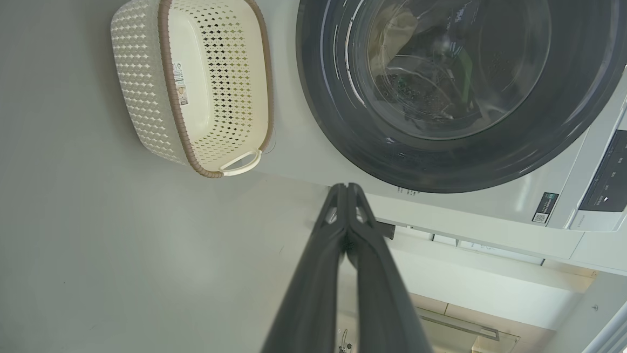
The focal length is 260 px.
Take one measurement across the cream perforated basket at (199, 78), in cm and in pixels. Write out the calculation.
Actual span ≈ 24.7 cm
Edges: (122, 90), (270, 67)
Span in the image = √((270 − 122)² + (90 − 67)²) = 150 px
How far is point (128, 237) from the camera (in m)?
0.445
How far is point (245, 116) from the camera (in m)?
0.557
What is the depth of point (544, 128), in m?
0.401
